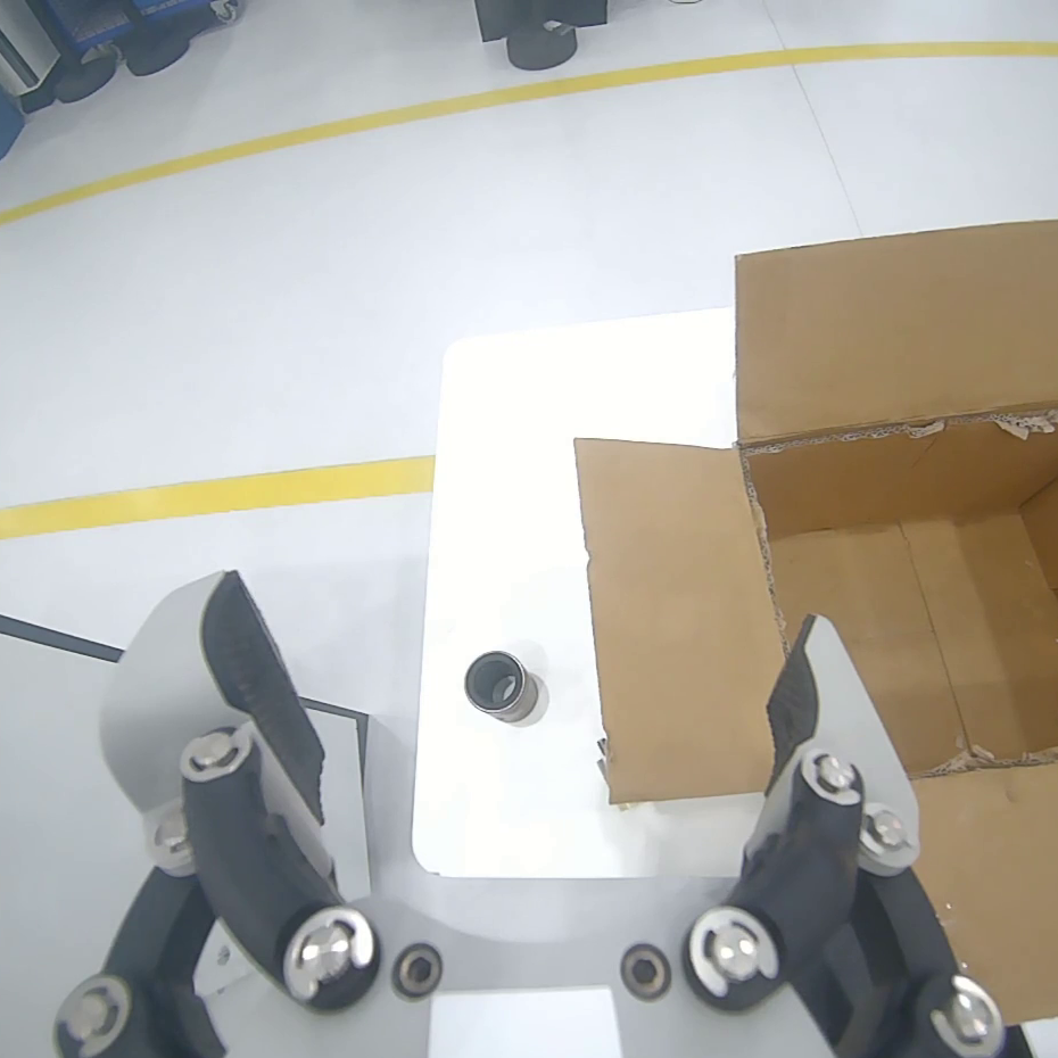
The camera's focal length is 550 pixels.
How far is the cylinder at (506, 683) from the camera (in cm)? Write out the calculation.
True span ~ 4.9 cm
Edges: (481, 710), (523, 665)
Span in pixels = sqrt((523 - 481)**2 + (710 - 665)**2) = 62 px
Depth = focal length * true span / span in pixels = 550 * 4.9 / 62 = 43.5 cm
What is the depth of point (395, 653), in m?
1.180
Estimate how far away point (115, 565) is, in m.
1.325
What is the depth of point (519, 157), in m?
1.685
